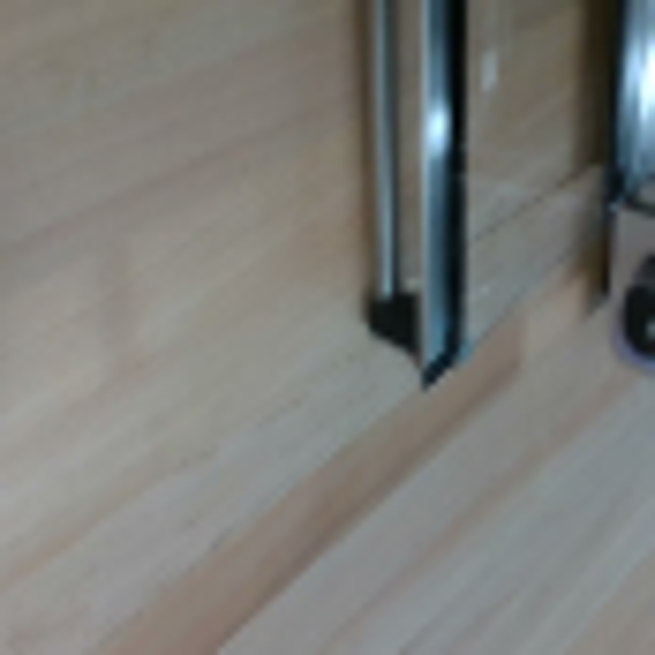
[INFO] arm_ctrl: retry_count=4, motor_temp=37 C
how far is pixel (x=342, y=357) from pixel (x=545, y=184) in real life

15.0 centimeters

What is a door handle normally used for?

It is used for pulling or pushing a door open or closed.

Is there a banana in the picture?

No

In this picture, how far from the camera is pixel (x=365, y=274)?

41.4 centimeters

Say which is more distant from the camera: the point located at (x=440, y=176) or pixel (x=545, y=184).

pixel (x=545, y=184)

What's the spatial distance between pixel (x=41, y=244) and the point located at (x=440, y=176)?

15.5 centimeters

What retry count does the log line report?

4 retries

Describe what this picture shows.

A blurry view of pale, wood-grained surfaces with shiny metallic bars at the top and a dark round object at the right edge.

